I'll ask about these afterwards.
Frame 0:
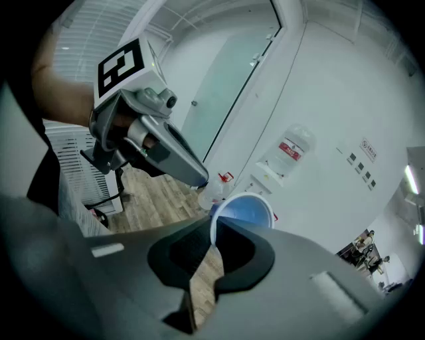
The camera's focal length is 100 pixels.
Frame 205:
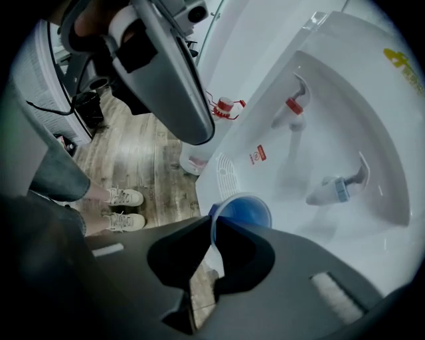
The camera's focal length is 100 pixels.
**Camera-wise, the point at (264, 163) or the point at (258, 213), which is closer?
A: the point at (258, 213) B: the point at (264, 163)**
A: the point at (258, 213)

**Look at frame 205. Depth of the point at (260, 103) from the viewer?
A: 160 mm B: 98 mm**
A: 160 mm

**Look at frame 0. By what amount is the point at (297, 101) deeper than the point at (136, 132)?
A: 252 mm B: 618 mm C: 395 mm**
B: 618 mm

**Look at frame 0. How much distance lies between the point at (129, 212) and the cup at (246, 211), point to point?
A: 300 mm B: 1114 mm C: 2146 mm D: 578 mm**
B: 1114 mm

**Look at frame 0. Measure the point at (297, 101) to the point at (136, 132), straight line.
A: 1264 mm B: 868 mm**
A: 1264 mm

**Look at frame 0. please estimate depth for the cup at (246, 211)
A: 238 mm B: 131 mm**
B: 131 mm

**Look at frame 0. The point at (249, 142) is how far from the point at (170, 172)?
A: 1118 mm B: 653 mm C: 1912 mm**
A: 1118 mm

